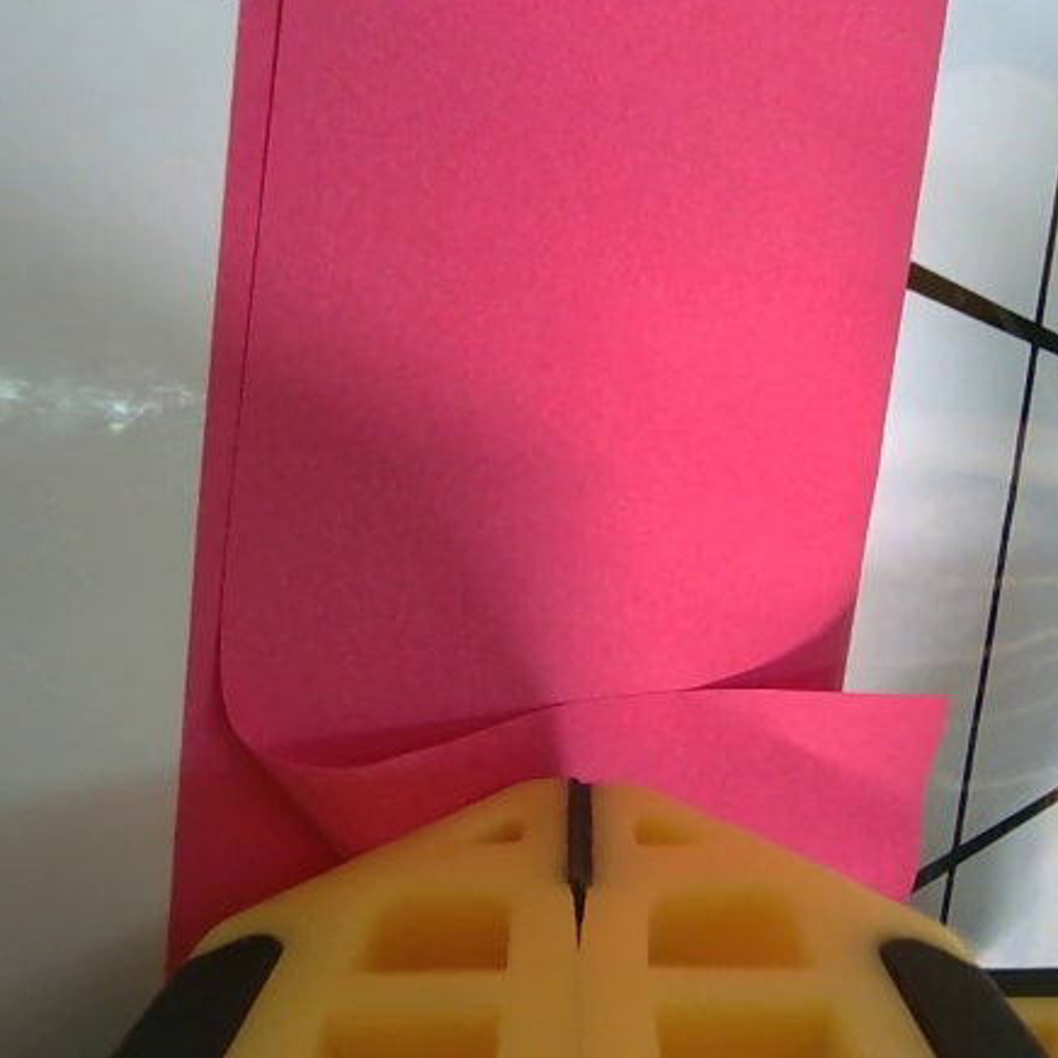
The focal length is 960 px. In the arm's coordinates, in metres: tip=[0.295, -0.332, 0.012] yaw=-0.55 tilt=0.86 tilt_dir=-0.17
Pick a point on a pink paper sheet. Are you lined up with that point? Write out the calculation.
Pink paper sheet: at (573, 185)
Spot straight below the gripper: (548, 815)
Error right in the image ≈ 0.002 m
Error up in the image ≈ 0.061 m
Image right, in the arm's axes = (cos(yaw), sin(yaw)) = (cos(-0.55), sin(-0.55)) = (0.853, -0.523)
Image up, in the arm's axes = (-sin(yaw), cos(yaw)) = (0.523, 0.853)
Move = error right · image right + error up · image up = 0.002 · (0.853, -0.523) + 0.061 · (0.523, 0.853) = (0.034, 0.051) m
Target = tip + move = (0.295, -0.332) + (0.034, 0.051) = (0.329, -0.281) m
Distance to move = √(0.034² + 0.051²) = 0.061 m
Lined up (within 0.02 m)? 0.061 ≥ 0.02, so no
